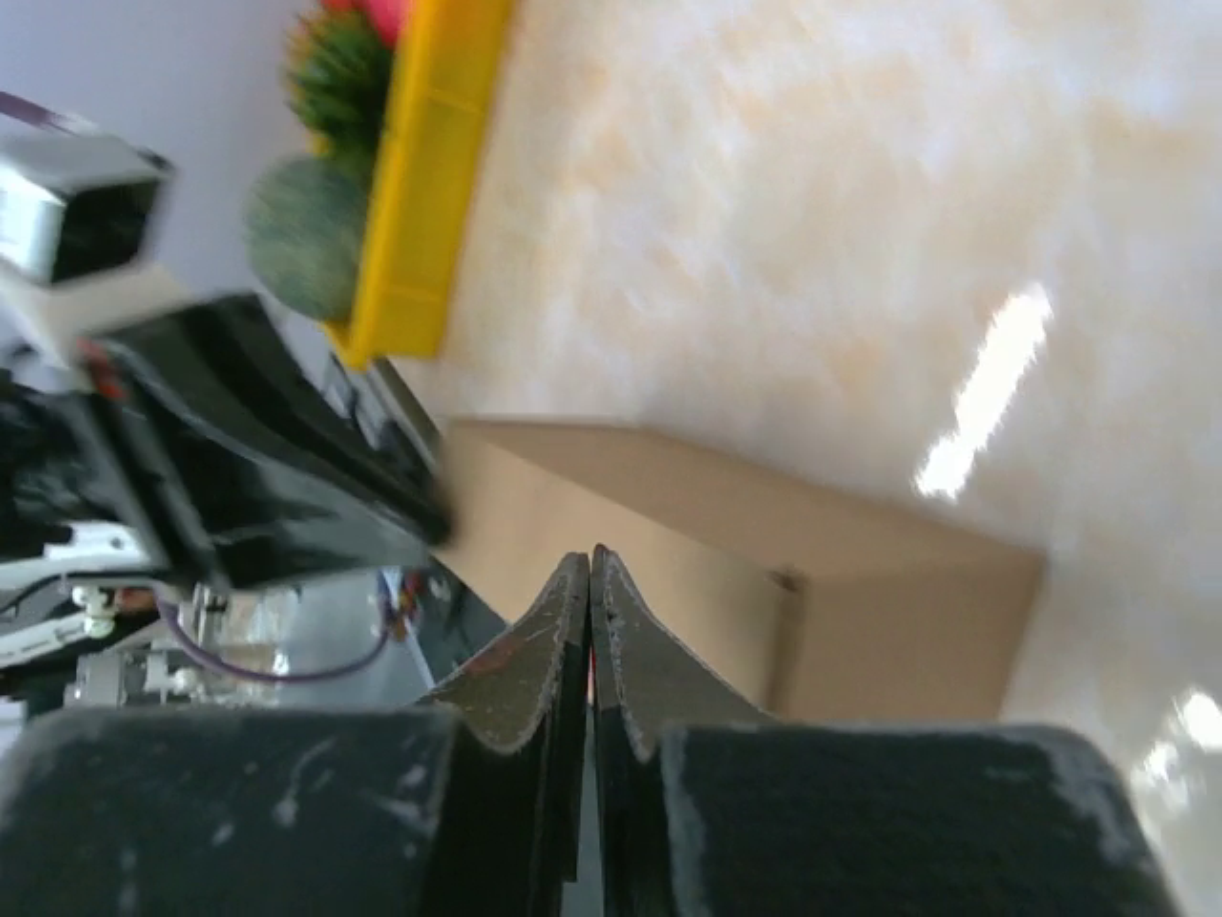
[request] Which side edge, right or left, would the melon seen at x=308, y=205 leave the frame through if it took the shortest horizontal path out?
[reply] left
[request] Which half of a non-mirrored copy of this photo contains the melon, right or left?
[reply] left
